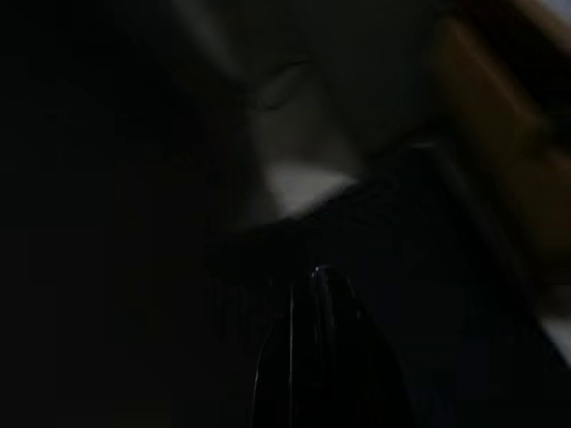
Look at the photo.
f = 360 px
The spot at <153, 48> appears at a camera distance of 959 millimetres.
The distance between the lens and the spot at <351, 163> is 955 millimetres.
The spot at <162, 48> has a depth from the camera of 994 millimetres.
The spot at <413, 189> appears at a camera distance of 848 millimetres.
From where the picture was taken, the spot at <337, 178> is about 954 millimetres away.
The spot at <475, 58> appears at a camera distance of 552 millimetres.
